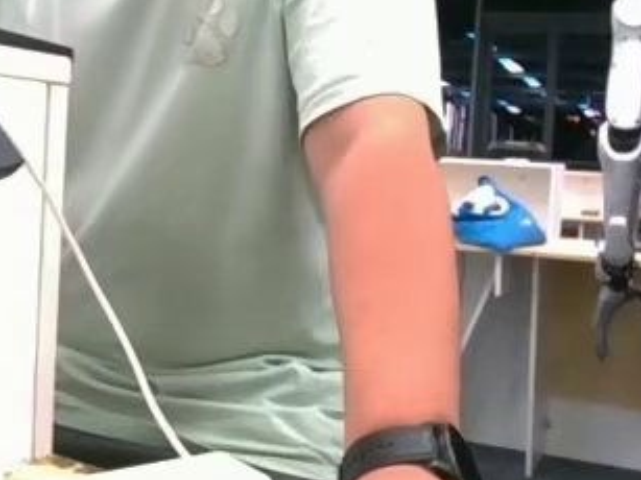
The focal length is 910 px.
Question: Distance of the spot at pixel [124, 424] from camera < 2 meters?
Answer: Yes

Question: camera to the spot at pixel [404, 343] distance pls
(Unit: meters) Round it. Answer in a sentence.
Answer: The spot at pixel [404, 343] has a depth from the camera of 0.49 meters.

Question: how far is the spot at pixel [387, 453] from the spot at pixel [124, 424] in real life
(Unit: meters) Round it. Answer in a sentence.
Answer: The real-world distance between the spot at pixel [124, 424] and the spot at pixel [387, 453] is approximately 0.34 meters.

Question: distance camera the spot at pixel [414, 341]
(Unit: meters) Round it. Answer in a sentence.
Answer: The estimated depth of the spot at pixel [414, 341] from the camera is 0.49 meters.

